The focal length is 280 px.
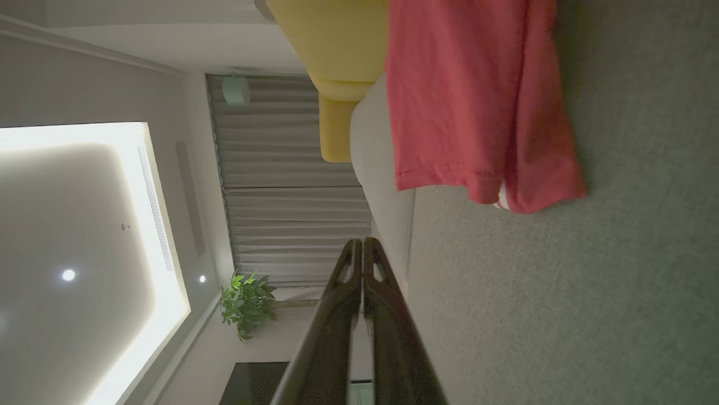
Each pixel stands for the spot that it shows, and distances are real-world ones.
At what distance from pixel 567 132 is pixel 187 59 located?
3171mm

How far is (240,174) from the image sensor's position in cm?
362.4

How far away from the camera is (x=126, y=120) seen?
94.57 inches

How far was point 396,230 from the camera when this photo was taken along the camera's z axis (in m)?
0.667

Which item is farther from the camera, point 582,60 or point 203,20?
point 203,20

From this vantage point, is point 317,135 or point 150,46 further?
point 317,135

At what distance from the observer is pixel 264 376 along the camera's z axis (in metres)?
2.677

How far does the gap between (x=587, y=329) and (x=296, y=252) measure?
4.114m

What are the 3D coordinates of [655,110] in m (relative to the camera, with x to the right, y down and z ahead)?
(0.109, -0.042, 0.096)

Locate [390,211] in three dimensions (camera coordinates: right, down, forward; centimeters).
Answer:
(7.7, -3.3, 68.9)

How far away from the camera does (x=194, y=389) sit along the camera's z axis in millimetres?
2570

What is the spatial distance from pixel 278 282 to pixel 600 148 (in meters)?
4.446

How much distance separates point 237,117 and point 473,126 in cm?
380.4

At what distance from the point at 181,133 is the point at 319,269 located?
2509mm

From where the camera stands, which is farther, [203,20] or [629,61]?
[203,20]

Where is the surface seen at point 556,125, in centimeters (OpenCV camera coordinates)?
(9.2, -4.6, 12.7)

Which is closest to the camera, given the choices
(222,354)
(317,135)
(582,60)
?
(582,60)

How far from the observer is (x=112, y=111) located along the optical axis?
7.392ft

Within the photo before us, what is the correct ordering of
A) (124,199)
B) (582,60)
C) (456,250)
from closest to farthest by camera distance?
(582,60), (456,250), (124,199)

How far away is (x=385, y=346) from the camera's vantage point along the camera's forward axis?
0.206ft

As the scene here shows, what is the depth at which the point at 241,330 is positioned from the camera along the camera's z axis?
128.12 inches

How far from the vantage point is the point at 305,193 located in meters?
3.740

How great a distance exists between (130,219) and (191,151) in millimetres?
1283
